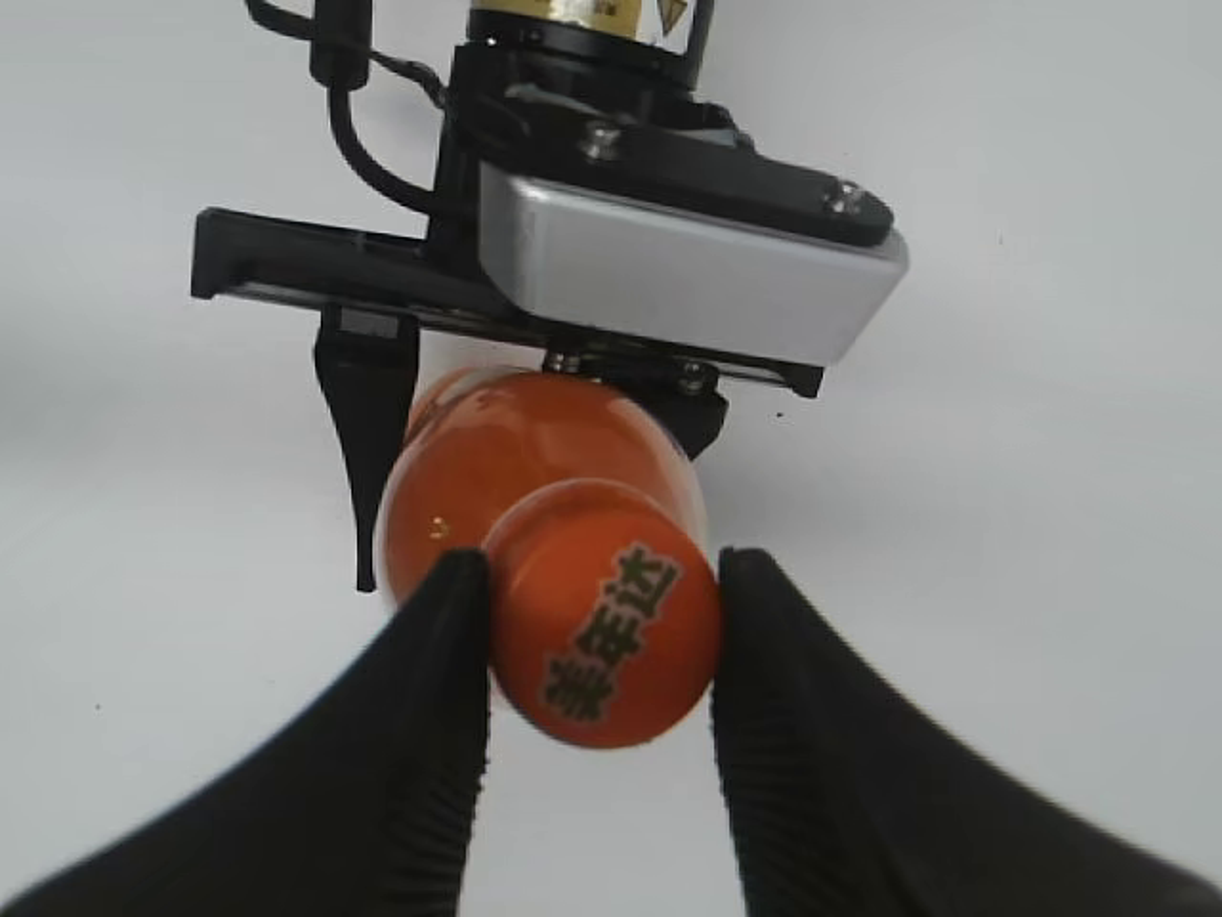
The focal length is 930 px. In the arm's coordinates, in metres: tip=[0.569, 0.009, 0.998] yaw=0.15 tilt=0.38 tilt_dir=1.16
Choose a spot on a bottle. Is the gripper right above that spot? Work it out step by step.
Bottle: pixel (541, 469)
Going straight down, the gripper lands at: (606, 621)
Offset right in the picture ≈ -0.004 m
Offset up in the picture ≈ 0.016 m
Picture right, in the arm's axes = (cos(yaw), sin(yaw)) = (cos(0.15), sin(0.15)) = (0.989, 0.149)
Picture up, in the arm's axes = (-sin(yaw), cos(yaw)) = (-0.149, 0.989)
Move = offset right * picture right + offset up * picture up = -0.004 * (0.989, 0.149) + 0.016 * (-0.149, 0.989) = (-0.006, 0.015) m
New position = tip + move = (0.569, 0.009) + (-0.006, 0.015) = (0.563, 0.024) m
Length of the move = sqrt((-0.006)^2 + 0.015^2) = 0.016 m
Lined up (within 0.02 m)? 0.016 < 0.02, so yes
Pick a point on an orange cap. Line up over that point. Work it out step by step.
Orange cap: pixel (604, 593)
Going straight down, the gripper lands at: (606, 621)
Offset right in the picture ≈ -0.003 m
Offset up in the picture ≈ 0.008 m
Picture right, in the arm's axes = (cos(yaw), sin(yaw)) = (cos(0.15), sin(0.15)) = (0.989, 0.149)
Picture up, in the arm's axes = (-sin(yaw), cos(yaw)) = (-0.149, 0.989)
Move = offset right * picture right + offset up * picture up = -0.003 * (0.989, 0.149) + 0.008 * (-0.149, 0.989) = (-0.004, 0.007) m
New position = tip + move = (0.569, 0.009) + (-0.004, 0.007) = (0.565, 0.016) m
Length of the move = sqrt((-0.004)^2 + 0.007^2) = 0.008 m
Lined up before moving (within 0.02 m)? 0.008 < 0.02, so yes
